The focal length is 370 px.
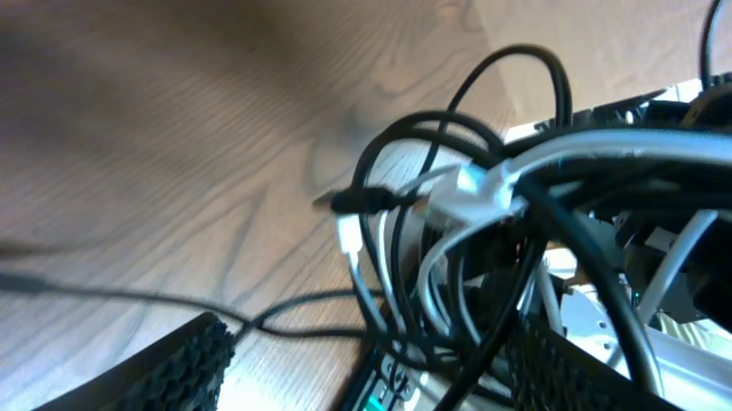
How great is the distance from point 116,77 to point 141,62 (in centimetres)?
2.1

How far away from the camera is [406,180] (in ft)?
1.590

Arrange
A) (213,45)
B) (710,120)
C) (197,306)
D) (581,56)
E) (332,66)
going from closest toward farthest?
(710,120) < (197,306) < (213,45) < (332,66) < (581,56)

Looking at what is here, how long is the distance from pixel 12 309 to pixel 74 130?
0.107 metres

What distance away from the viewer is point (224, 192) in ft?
0.976

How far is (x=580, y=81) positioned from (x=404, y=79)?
0.407 meters

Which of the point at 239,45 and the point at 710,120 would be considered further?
the point at 239,45

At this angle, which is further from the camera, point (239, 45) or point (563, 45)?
point (563, 45)

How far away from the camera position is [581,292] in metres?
0.346

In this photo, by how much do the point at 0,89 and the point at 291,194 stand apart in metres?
0.201

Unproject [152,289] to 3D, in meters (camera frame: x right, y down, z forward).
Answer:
(-0.147, 0.057, 0.251)

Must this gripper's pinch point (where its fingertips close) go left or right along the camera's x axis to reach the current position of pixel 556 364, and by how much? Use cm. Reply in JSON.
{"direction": "right", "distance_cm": 3.9}

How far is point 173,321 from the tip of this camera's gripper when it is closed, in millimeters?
218

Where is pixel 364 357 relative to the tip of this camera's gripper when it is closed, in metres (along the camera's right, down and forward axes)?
(-0.004, 0.128, 0.300)

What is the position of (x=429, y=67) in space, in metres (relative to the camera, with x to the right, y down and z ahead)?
(0.091, -0.208, 0.557)

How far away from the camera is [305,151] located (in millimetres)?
364

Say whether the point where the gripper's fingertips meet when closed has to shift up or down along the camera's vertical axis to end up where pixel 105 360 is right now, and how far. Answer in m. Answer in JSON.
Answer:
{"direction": "down", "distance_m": 0.062}

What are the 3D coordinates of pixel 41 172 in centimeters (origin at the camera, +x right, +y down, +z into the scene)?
(-19.0, -1.9, 21.4)

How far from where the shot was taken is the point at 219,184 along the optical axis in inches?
11.57

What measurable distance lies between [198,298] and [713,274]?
28.7cm

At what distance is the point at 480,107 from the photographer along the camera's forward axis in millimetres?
675

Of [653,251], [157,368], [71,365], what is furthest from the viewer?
[71,365]

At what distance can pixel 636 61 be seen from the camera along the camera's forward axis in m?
0.638

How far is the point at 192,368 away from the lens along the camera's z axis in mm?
82

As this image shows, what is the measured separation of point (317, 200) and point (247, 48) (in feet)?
0.496

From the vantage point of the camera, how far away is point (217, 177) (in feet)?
0.963

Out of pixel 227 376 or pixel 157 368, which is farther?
pixel 227 376
